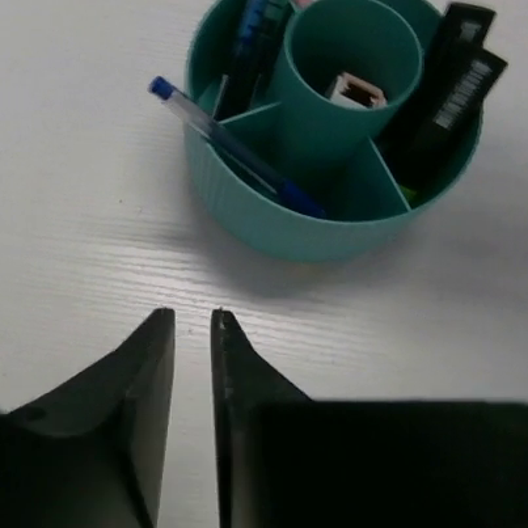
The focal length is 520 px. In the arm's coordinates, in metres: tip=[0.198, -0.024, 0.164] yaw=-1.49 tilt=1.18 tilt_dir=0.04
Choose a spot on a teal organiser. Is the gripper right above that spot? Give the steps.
Teal organiser: at (370, 26)
Spot straight below the gripper: (176, 369)
Gap right in the image ≈ 0.087 m
Gap up in the image ≈ 0.152 m
Image right, in the arm's axes = (cos(yaw), sin(yaw)) = (cos(-1.49), sin(-1.49)) = (0.081, -0.997)
Image up, in the arm's axes = (-sin(yaw), cos(yaw)) = (0.997, 0.081)
Move = gap right · image right + gap up · image up = 0.087 · (0.081, -0.997) + 0.152 · (0.997, 0.081) = (0.159, -0.074) m
New position = tip + move = (0.198, -0.024) + (0.159, -0.074) = (0.357, -0.098) m
Length of the move = √(0.159² + (-0.074)²) = 0.175 m
Lined up (within 0.02 m)? 0.175 ≥ 0.02, so no
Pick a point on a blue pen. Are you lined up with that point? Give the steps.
Blue pen: at (274, 178)
Spot straight below the gripper: (176, 369)
Gap right in the image ≈ 0.045 m
Gap up in the image ≈ 0.087 m
Image right, in the arm's axes = (cos(yaw), sin(yaw)) = (cos(-1.49), sin(-1.49)) = (0.081, -0.997)
Image up, in the arm's axes = (-sin(yaw), cos(yaw)) = (0.997, 0.081)
Move = gap right · image right + gap up · image up = 0.045 · (0.081, -0.997) + 0.087 · (0.997, 0.081) = (0.090, -0.038) m
New position = tip + move = (0.198, -0.024) + (0.090, -0.038) = (0.288, -0.062) m
Length of the move = √(0.090² + (-0.038)²) = 0.098 m
Lined up (within 0.02 m)? 0.098 ≥ 0.02, so no
